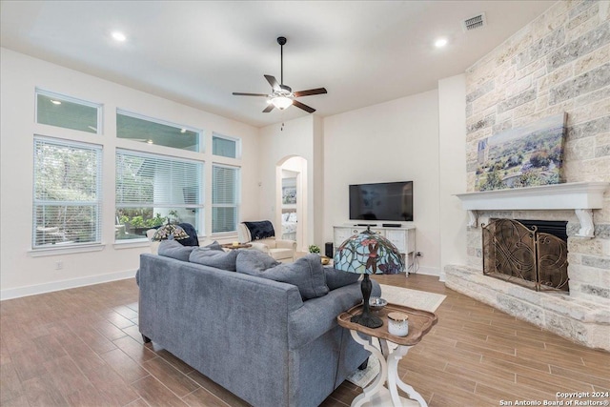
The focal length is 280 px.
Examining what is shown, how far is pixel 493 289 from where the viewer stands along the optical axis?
342cm

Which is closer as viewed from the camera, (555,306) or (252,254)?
(252,254)

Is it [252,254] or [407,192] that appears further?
[407,192]

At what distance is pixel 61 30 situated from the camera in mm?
3350

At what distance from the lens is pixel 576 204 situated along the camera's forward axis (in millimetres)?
2695

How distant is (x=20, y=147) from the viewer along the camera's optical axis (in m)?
3.93

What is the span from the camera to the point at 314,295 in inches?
66.9

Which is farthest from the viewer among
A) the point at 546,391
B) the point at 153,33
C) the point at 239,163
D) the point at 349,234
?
the point at 239,163

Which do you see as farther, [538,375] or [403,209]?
[403,209]

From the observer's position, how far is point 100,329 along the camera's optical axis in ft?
9.29

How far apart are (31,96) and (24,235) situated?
199cm

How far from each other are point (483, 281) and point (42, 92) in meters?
6.81

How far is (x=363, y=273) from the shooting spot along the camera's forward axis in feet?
4.75

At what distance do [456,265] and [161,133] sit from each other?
5.84 meters

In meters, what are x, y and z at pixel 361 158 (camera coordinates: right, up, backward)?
(1.21, 0.96, -5.98)

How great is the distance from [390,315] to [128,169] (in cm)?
529

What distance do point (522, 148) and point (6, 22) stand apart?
6222mm

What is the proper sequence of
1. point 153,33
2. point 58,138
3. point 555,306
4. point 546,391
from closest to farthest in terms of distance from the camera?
point 546,391 → point 555,306 → point 153,33 → point 58,138

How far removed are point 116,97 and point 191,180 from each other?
199 cm

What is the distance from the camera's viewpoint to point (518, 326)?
114 inches

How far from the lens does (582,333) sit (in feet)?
8.13

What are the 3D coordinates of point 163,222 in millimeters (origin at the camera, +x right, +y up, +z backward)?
(-2825, -380, -5582)

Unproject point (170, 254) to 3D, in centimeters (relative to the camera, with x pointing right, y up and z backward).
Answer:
(-117, -44, -243)
